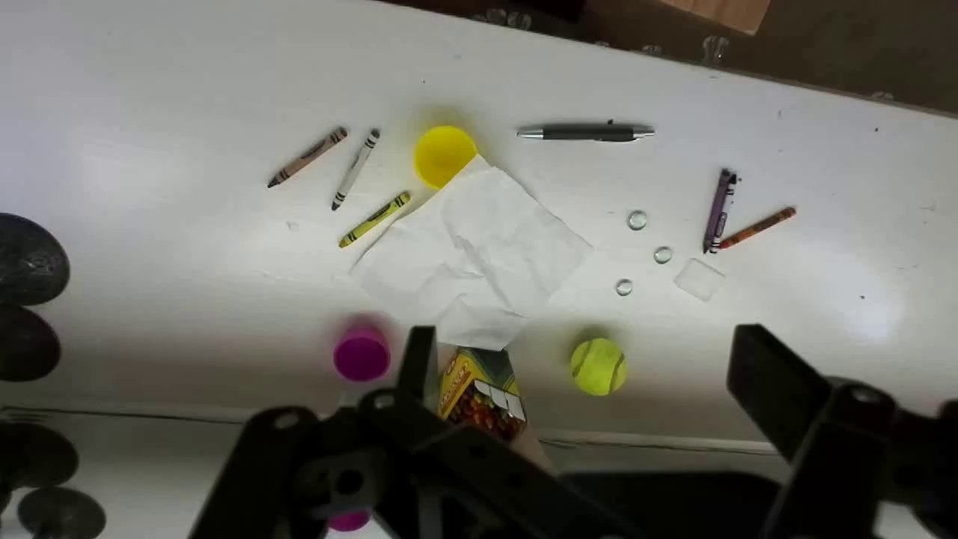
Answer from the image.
The tennis ball at (596,365) less wide than 5 inches? Yes or no?
Answer: Yes.
Judging from the image, how far is the white paper at (470,263) from the tennis ball at (596,365)?
Answer: 7.5 inches.
